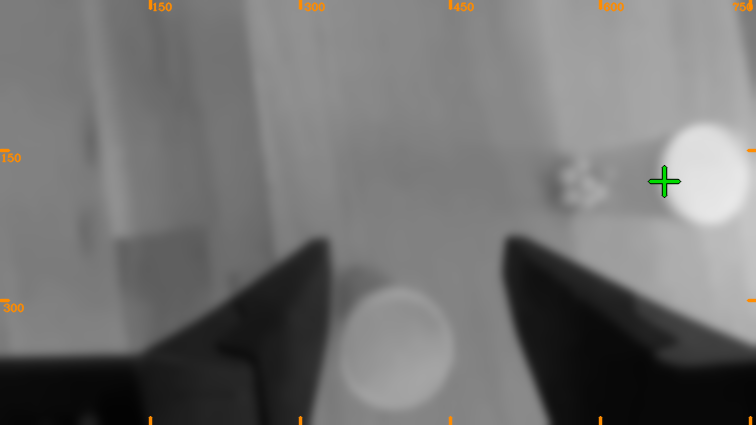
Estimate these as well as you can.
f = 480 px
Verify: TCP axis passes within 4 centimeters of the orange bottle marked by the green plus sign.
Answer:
No.
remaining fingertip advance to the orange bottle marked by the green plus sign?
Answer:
Estimated 1.7 centimeters.
